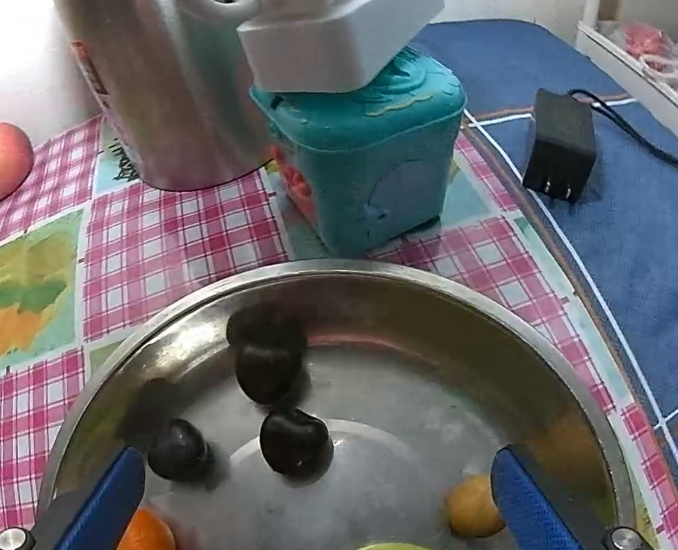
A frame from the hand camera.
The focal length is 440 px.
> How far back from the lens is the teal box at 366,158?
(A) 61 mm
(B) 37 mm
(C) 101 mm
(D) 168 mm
D
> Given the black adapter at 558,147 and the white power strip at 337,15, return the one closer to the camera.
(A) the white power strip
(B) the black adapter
A
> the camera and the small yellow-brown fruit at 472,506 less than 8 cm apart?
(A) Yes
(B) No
B
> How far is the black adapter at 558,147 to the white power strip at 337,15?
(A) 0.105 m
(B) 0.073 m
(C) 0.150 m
C
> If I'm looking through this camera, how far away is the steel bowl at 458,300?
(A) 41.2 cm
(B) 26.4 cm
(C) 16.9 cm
C
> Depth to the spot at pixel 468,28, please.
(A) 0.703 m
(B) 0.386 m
B
